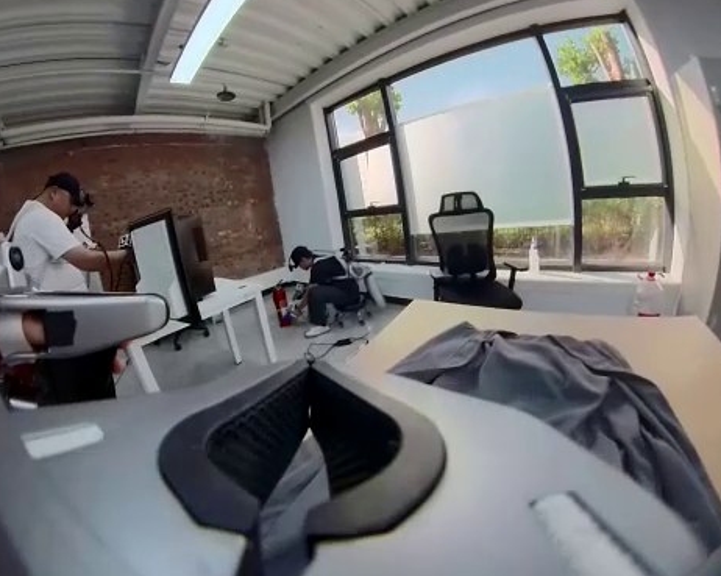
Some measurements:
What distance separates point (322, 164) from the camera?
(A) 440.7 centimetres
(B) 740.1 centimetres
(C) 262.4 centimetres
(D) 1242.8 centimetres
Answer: C
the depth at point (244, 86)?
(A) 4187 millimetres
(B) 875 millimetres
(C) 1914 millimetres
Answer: C
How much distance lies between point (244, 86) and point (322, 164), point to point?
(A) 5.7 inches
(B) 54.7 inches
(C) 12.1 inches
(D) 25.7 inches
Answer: B
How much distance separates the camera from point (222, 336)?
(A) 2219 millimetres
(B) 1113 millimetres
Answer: A
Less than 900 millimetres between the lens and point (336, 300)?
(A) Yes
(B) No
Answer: B
